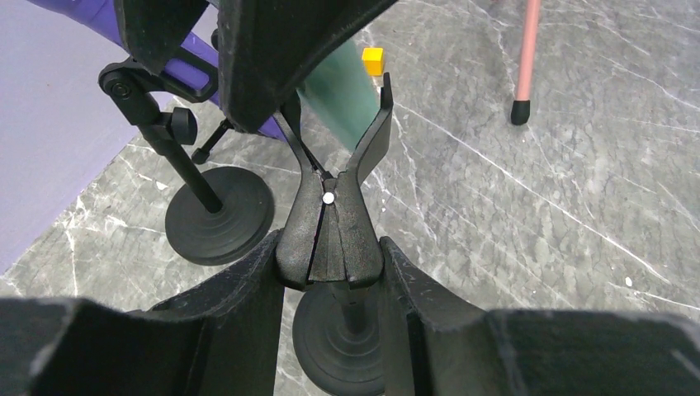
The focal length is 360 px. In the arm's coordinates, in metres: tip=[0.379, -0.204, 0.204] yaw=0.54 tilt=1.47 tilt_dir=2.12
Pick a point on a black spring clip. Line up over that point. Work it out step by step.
Black spring clip: at (331, 218)
Spot straight below the gripper: (334, 241)
Error right in the image ≈ 0.004 m
Error up in the image ≈ -0.006 m, ignoring height (the point only appears above the landing spot because of the viewpoint)
Image right, in the arm's axes = (cos(yaw), sin(yaw)) = (cos(0.54), sin(0.54)) = (0.858, 0.514)
Image up, in the arm's axes = (-sin(yaw), cos(yaw)) = (-0.514, 0.858)
Move = error right × image right + error up × image up = 0.004 × (0.858, 0.514) + (-0.006) × (-0.514, 0.858) = (0.007, -0.003) m
Target = tip + move = (0.379, -0.204) + (0.007, -0.003) = (0.386, -0.207) m
Distance to move = √(0.007² + (-0.003)²) = 0.008 m
Lined up before moving (within 0.02 m)? 0.008 < 0.02, so yes
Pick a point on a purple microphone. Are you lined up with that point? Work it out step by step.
Purple microphone: at (91, 21)
Spot straight below the gripper: (334, 241)
Error right in the image ≈ -0.130 m
Error up in the image ≈ 0.116 m
Image right, in the arm's axes = (cos(yaw), sin(yaw)) = (cos(0.54), sin(0.54)) = (0.858, 0.514)
Image up, in the arm's axes = (-sin(yaw), cos(yaw)) = (-0.514, 0.858)
Move = error right × image right + error up × image up = -0.130 × (0.858, 0.514) + 0.116 × (-0.514, 0.858) = (-0.171, 0.033) m
Target = tip + move = (0.379, -0.204) + (-0.171, 0.033) = (0.208, -0.171) m
Distance to move = √((-0.171)² + 0.033²) = 0.174 m
Lined up (within 0.02 m)? 0.174 ≥ 0.02, so no
